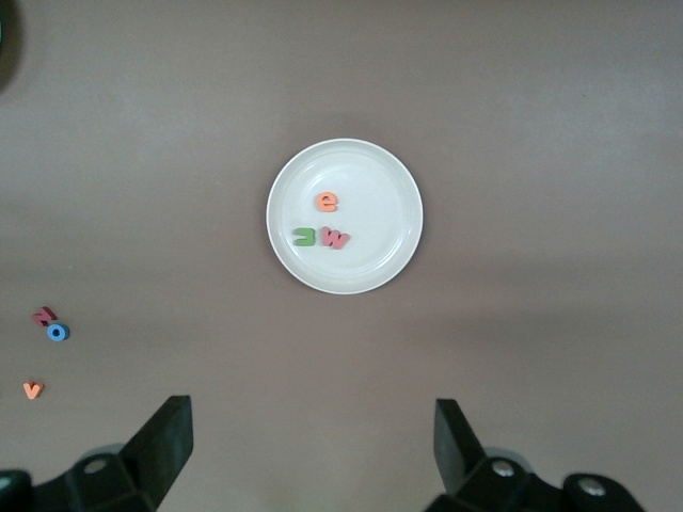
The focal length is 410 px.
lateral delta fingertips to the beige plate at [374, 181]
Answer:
Right by 53 mm.
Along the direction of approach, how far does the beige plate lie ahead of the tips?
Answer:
About 385 mm.
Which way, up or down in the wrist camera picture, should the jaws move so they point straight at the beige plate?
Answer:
Up.
